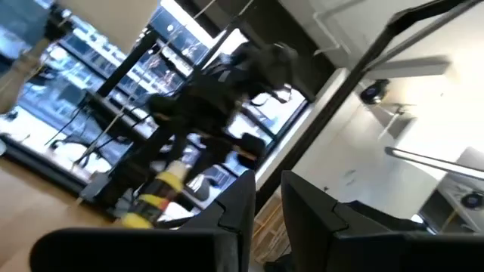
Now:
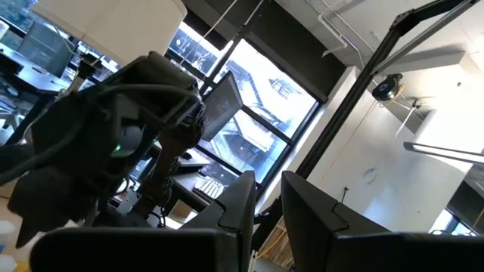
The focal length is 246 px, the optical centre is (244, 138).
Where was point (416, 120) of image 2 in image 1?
[398, 126]
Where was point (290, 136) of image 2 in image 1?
[275, 132]
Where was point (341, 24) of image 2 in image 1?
[335, 24]
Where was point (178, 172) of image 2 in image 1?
[157, 158]
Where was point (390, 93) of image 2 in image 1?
[376, 97]
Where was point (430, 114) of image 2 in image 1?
[411, 122]
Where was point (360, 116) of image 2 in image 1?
[345, 118]
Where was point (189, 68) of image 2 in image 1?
[179, 54]
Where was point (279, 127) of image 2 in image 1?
[265, 123]
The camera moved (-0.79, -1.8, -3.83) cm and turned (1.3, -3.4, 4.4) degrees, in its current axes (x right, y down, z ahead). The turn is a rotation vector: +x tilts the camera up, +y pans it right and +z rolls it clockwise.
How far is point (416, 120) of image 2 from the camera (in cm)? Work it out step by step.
Match in image 1: (398, 126)
Lens distortion: small
Without the rotation = (398, 126) rotated by (-1.3, 3.4, -4.4) degrees = (418, 118)
Disparity in x = 418 - 416 = 2 px, too small to triangulate
Estimated depth ~ 355.7 cm
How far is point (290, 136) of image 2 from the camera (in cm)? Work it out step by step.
Match in image 1: (275, 132)
Lens distortion: small
Without the rotation = (275, 132) rotated by (-1.3, 3.4, -4.4) degrees = (290, 135)
Disparity in y = 135 - 136 = -1 px, too small to triangulate
Estimated depth ~ 378.9 cm
